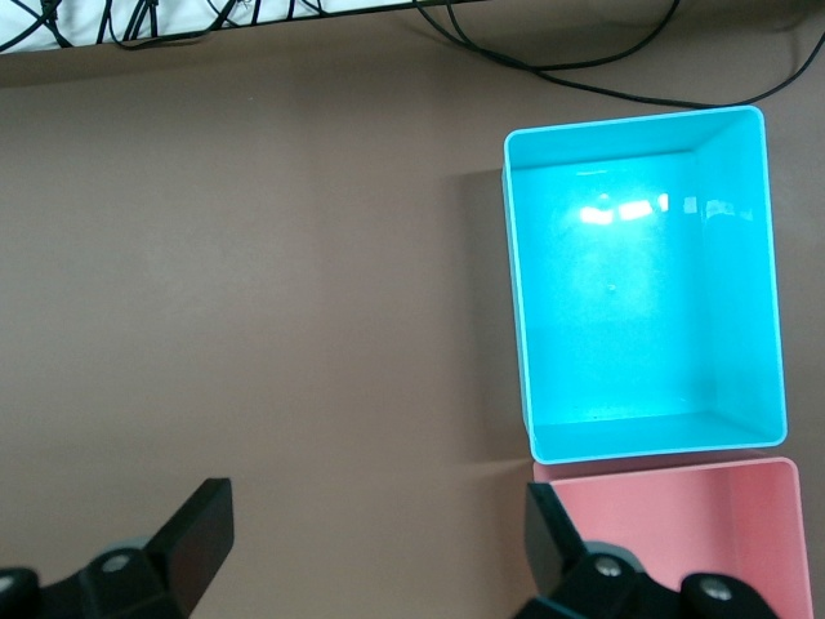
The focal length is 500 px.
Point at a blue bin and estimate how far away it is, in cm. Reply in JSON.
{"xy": [640, 232], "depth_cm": 56.7}
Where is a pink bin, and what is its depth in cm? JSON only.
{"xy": [726, 519], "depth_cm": 56.2}
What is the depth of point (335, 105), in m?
0.583
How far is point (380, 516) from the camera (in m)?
0.588
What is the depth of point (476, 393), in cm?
58.0
